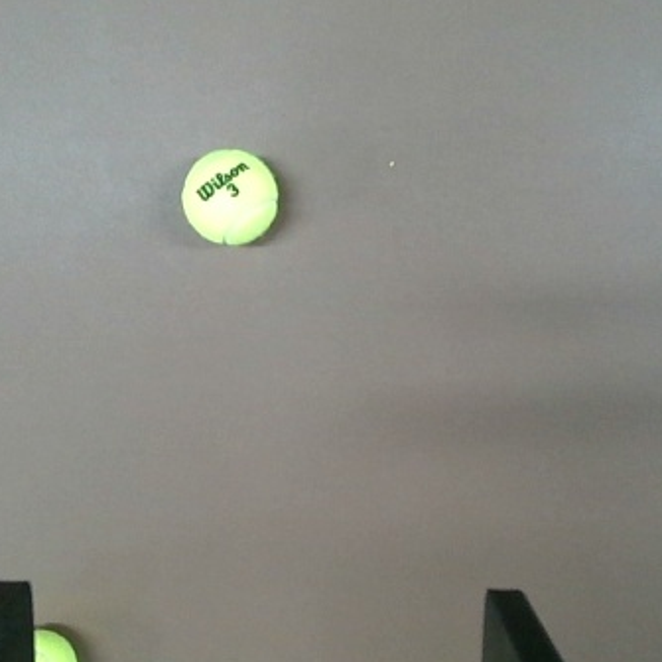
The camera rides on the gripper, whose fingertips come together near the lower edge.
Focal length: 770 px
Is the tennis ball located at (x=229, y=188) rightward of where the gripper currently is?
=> no
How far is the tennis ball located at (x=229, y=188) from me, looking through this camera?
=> 0.526 metres
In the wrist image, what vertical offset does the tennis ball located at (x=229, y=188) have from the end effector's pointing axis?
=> 0.137 metres up
